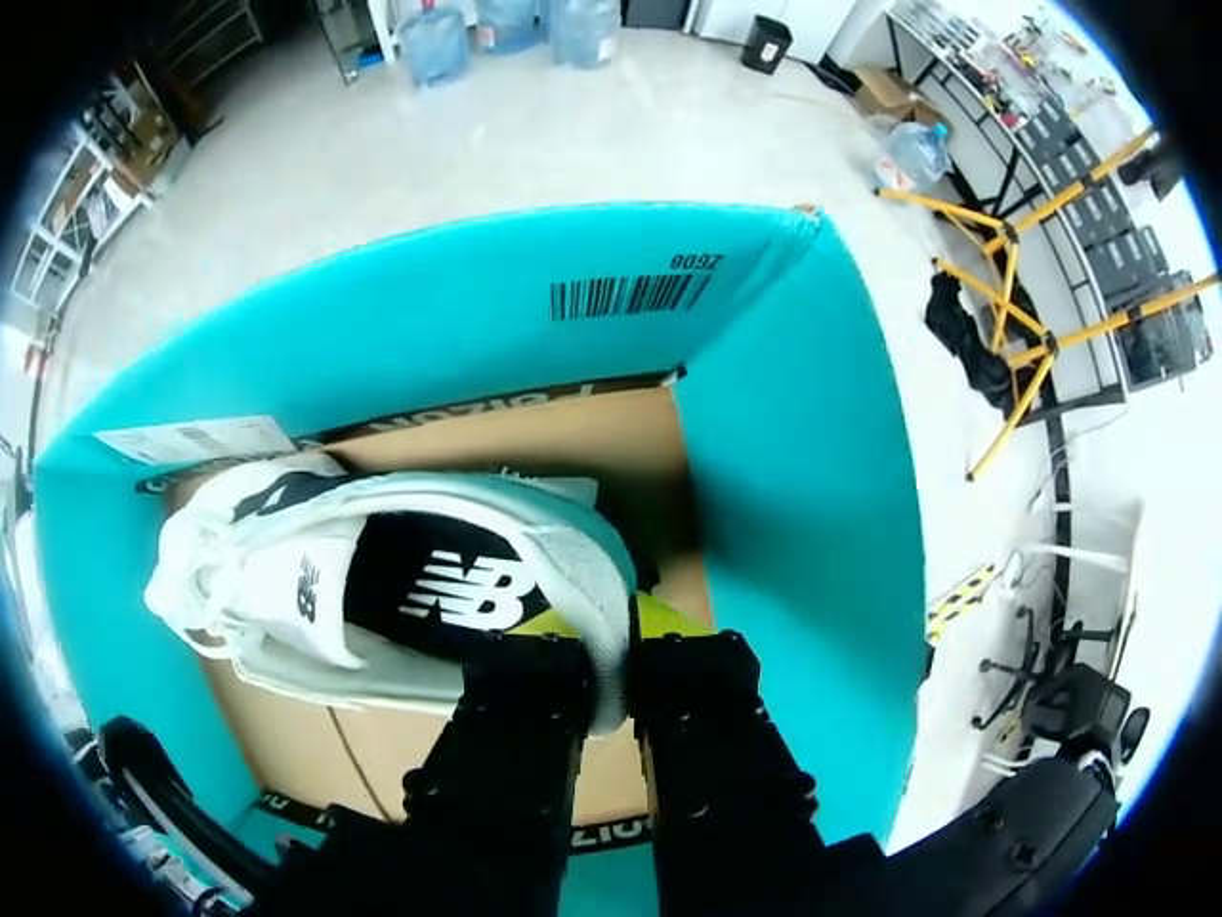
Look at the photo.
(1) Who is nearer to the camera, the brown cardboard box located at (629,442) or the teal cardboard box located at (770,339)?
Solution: The teal cardboard box
